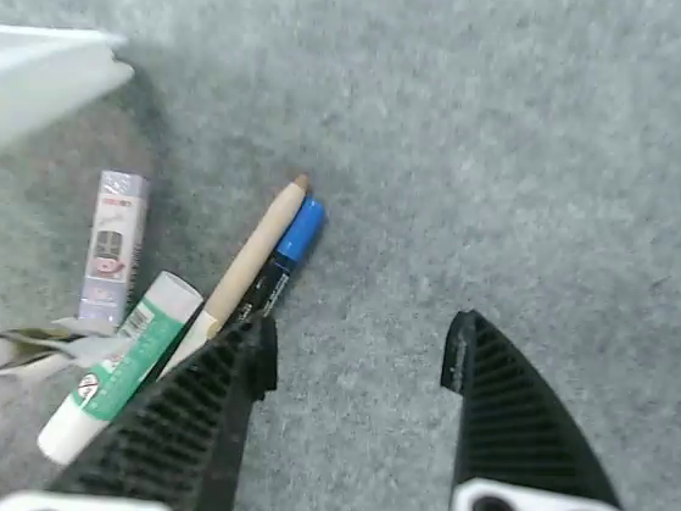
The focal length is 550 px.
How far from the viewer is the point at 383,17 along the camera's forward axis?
0.758ft

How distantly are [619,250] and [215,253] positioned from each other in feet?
0.54

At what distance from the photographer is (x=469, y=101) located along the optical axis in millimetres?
230

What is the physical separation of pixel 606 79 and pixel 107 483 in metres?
0.23

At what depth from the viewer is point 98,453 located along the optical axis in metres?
0.09

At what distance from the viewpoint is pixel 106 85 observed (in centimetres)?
21.2

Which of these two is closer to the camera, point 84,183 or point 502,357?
point 502,357

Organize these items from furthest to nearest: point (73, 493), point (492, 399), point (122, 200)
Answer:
point (122, 200), point (492, 399), point (73, 493)

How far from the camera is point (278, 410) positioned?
0.22 m

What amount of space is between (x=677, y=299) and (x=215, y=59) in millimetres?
211

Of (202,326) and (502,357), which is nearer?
(502,357)

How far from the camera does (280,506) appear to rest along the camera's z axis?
21.8 cm

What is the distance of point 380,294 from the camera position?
0.23 metres

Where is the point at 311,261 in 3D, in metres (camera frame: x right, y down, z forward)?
(-0.012, 0.003, 0.225)

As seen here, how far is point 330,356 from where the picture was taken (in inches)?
8.77

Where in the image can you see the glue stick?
(116, 356)

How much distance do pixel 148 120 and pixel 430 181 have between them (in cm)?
11.9

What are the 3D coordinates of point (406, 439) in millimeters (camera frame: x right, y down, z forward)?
(26, 73, 222)
